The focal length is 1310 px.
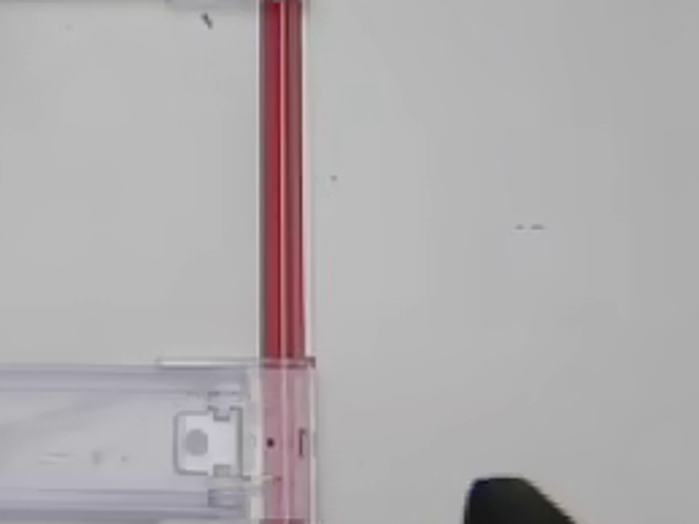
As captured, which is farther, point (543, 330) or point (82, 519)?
point (543, 330)

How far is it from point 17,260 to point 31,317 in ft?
0.047

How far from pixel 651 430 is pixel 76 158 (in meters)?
0.148

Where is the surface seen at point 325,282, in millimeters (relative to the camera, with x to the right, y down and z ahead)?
(-6, 5, 314)

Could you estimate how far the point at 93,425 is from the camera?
11.78 inches

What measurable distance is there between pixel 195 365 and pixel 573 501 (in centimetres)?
8.9

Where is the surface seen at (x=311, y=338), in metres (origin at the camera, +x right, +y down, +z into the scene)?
(-0.009, 0.018, 0.310)

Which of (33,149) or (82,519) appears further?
(33,149)

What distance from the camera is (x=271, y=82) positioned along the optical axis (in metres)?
0.326

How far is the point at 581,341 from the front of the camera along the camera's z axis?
0.316 meters

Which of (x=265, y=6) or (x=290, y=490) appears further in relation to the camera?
(x=265, y=6)

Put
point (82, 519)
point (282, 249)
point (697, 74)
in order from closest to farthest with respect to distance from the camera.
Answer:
point (82, 519)
point (282, 249)
point (697, 74)

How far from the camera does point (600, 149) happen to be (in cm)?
32.9

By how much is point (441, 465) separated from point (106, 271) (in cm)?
8.9

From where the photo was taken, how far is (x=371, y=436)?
12.03 inches

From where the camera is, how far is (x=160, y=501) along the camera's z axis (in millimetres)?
296

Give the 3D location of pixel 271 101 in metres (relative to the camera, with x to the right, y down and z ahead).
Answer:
(-0.019, -0.040, 0.325)

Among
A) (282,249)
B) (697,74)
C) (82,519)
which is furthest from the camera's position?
(697,74)

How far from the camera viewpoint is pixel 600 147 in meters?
0.329

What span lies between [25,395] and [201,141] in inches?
2.94

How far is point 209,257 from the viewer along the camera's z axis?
1.026 feet

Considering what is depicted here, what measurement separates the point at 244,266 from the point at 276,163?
0.089ft

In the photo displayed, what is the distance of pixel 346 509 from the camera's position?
30.1cm
